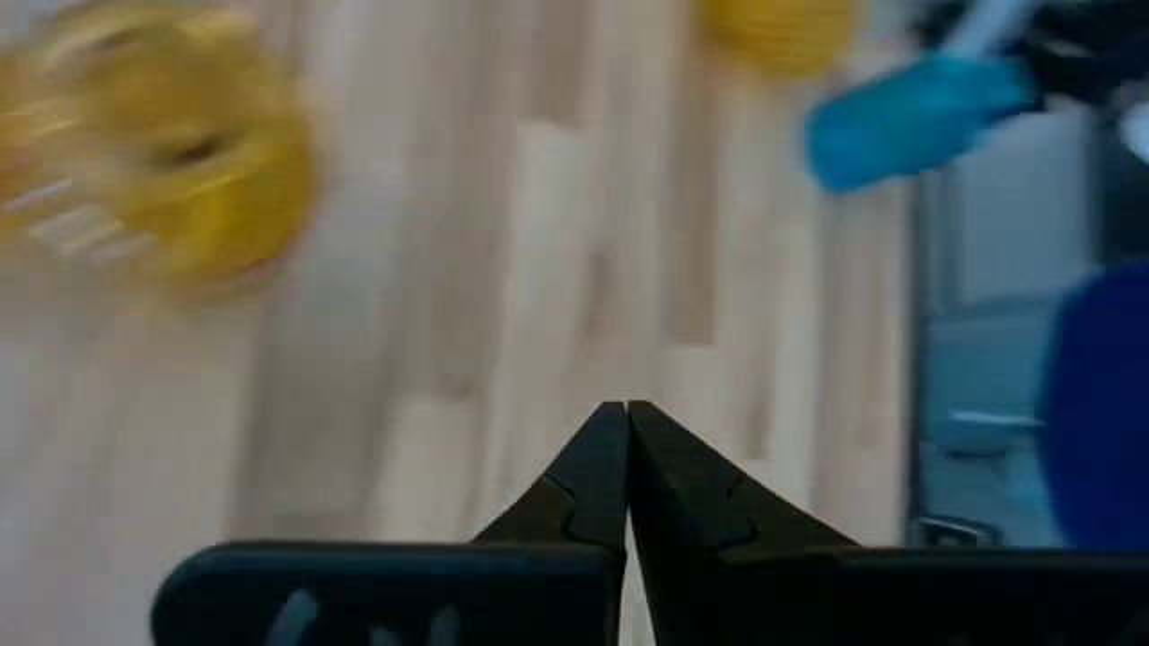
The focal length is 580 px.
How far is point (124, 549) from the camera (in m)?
0.17
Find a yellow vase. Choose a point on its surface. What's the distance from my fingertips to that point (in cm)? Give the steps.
Where the fingertips would meet: at (632, 429), depth ~ 11.0 cm
Yellow vase: at (787, 34), depth ~ 34.5 cm
Ahead = object depth - fingertip depth = 34.5 - 11.0 = 23.5 cm
Right of the fingertips ~ 11.5 cm
Down from the fingertips ~ -19.4 cm
Straight-line distance = sqrt(ahead**2 + right**2 + down**2) = sqrt(23.5**2 + 11.5**2 + (-19.4)**2) = 32.6 cm
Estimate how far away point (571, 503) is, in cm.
6.6
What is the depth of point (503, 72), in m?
0.29
